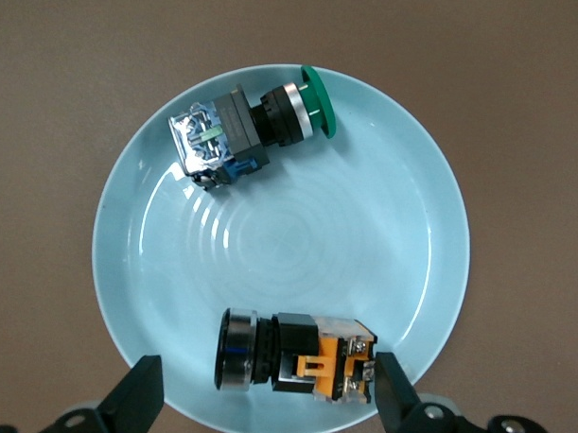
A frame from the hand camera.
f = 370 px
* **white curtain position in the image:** not in view
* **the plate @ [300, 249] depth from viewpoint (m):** 0.19
